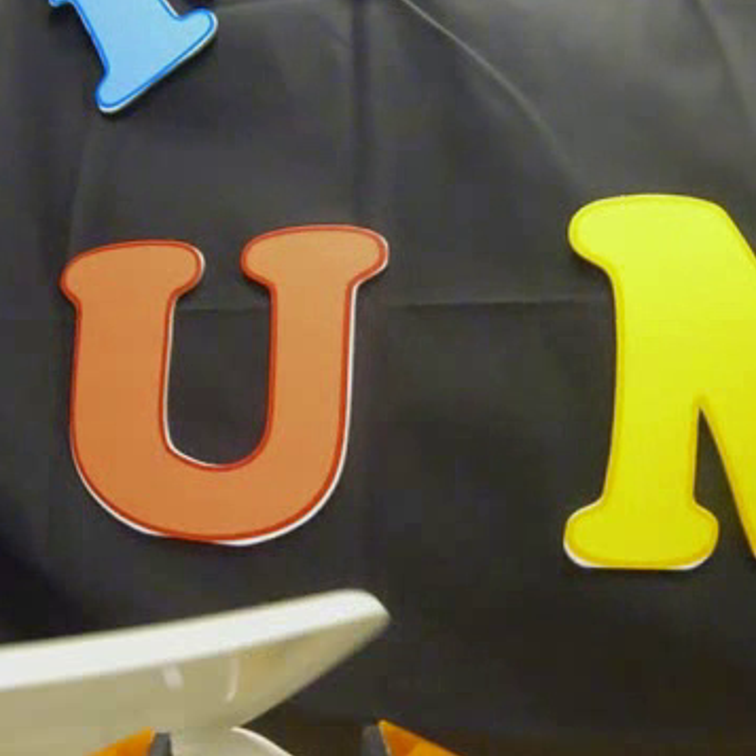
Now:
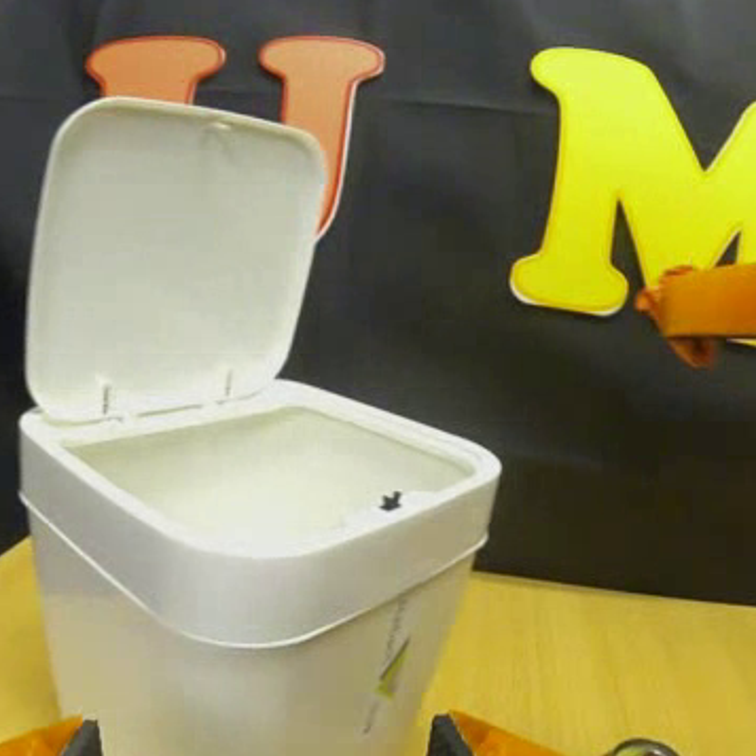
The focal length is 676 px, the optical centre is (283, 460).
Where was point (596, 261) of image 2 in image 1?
[676, 500]
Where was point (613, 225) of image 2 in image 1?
[695, 446]
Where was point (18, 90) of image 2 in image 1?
out of view
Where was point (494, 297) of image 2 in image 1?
[548, 566]
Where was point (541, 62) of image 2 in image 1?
[581, 225]
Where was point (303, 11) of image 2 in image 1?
[290, 191]
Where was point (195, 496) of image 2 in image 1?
out of view
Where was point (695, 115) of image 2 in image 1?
out of view
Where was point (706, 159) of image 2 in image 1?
out of view
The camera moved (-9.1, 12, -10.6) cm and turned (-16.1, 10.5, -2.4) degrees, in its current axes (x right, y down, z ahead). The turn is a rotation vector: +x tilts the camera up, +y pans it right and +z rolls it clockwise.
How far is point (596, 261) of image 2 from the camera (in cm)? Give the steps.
Match in image 1: (676, 500)
Lens distortion: too large to triangulate
Depth ~ 54.9 cm
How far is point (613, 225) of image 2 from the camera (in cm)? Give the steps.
Match in image 1: (695, 446)
Lens distortion: too large to triangulate
Depth ~ 53.4 cm
